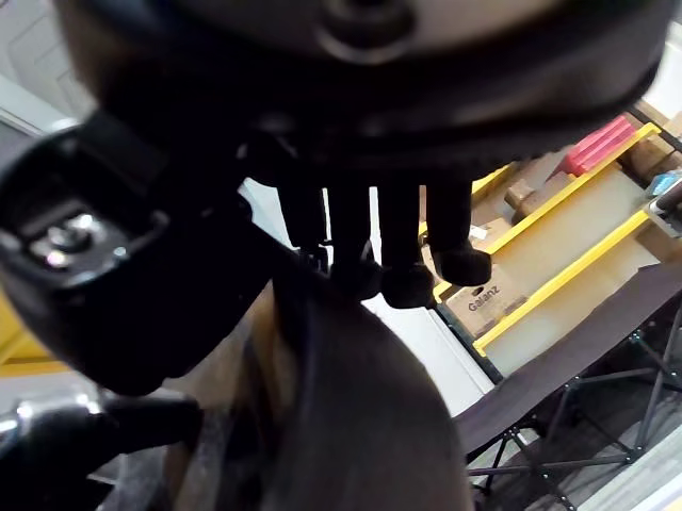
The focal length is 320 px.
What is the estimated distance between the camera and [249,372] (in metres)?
0.069

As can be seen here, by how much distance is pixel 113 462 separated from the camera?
7.3 centimetres

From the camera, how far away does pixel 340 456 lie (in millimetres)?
53

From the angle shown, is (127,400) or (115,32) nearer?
(115,32)

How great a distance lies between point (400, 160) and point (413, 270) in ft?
0.312

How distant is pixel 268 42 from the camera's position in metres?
0.038

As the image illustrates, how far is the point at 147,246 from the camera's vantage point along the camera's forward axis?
0.155 feet

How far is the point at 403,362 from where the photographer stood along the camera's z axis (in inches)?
2.85

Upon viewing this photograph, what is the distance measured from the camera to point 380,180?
61 millimetres

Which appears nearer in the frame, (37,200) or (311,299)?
(37,200)

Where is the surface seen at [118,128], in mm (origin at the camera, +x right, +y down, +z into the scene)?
(-31, -18, 44)

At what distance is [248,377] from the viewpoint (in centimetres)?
6.8

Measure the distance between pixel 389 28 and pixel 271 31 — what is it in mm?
14

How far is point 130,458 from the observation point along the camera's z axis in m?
0.074

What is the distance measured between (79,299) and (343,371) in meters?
0.043

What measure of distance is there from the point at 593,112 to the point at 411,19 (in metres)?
0.032

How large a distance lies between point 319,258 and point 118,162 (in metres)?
0.073

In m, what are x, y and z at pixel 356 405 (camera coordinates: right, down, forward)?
(0.002, 0.026, 0.059)

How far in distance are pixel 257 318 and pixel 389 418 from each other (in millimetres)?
34

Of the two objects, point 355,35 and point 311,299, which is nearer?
point 355,35

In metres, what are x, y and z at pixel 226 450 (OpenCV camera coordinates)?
(-0.024, 0.038, 0.065)
